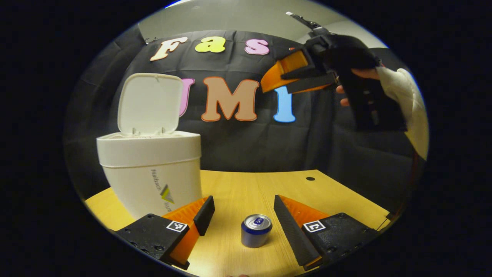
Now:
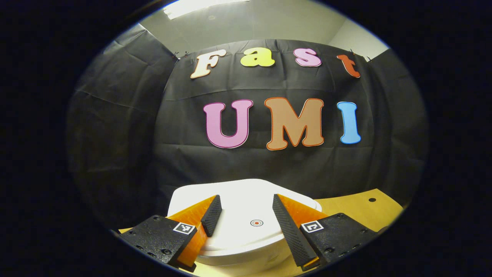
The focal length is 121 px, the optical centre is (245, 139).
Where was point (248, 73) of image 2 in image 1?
[198, 57]
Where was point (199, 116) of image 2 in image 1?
hidden
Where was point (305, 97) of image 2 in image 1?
[242, 78]
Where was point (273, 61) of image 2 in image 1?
[223, 48]
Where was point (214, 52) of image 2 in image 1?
[177, 39]
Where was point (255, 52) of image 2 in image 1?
[211, 40]
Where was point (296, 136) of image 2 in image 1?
[229, 110]
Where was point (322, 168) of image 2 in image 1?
[253, 141]
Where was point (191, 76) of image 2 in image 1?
[151, 59]
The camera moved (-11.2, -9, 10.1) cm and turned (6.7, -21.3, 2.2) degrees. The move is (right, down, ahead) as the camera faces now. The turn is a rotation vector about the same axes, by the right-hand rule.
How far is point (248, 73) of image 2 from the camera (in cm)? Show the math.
Match in image 1: (198, 57)
Lens distortion: too large to triangulate
Estimated depth ≈ 64.2 cm
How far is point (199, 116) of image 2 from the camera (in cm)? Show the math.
Match in image 1: hidden, so can't triangulate
Estimated depth ≈ 70.7 cm
